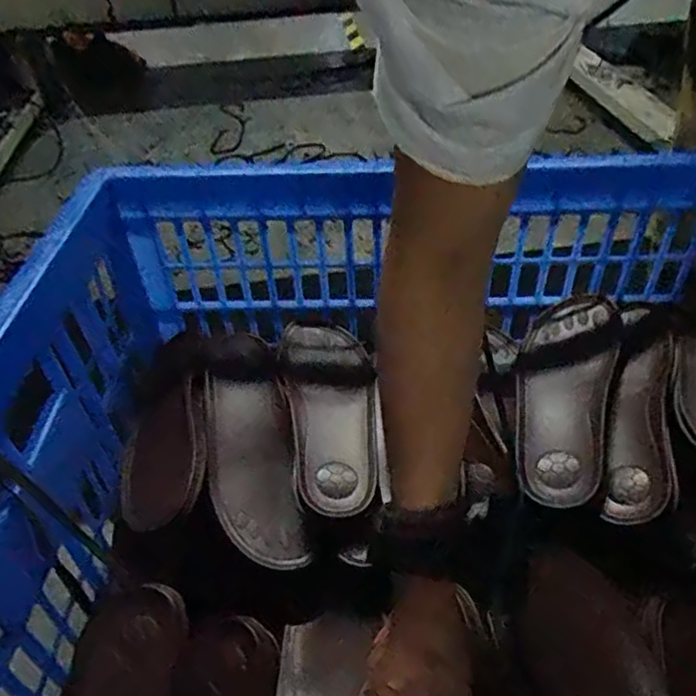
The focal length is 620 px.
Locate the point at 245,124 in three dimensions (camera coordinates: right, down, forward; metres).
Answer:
(-0.292, -0.638, 1.764)

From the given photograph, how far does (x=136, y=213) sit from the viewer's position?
633mm

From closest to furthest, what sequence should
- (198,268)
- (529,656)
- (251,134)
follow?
(529,656)
(198,268)
(251,134)

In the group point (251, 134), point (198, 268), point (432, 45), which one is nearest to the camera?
point (432, 45)

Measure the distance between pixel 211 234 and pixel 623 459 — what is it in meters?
0.46

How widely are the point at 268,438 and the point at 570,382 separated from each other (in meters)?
0.30

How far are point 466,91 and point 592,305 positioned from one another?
0.46 m

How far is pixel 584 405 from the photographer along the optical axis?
1.911 ft

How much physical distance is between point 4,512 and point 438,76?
0.41 meters

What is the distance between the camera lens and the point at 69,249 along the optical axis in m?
0.55

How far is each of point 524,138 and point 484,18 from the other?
61mm

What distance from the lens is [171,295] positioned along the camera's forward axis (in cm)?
72.2

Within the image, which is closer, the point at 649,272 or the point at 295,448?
the point at 295,448

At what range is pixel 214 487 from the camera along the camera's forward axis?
59.2 centimetres

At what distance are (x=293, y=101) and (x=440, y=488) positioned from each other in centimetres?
172.7

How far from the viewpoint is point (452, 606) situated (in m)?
0.41

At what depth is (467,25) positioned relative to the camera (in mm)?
253

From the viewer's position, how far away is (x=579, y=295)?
2.266 feet

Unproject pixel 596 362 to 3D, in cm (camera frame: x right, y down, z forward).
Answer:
(24.8, 1.4, 61.5)

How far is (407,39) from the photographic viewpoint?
0.884ft

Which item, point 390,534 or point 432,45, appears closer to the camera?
point 432,45

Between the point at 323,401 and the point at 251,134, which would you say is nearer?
the point at 323,401

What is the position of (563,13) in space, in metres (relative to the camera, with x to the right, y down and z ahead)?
(0.088, -0.136, 0.252)
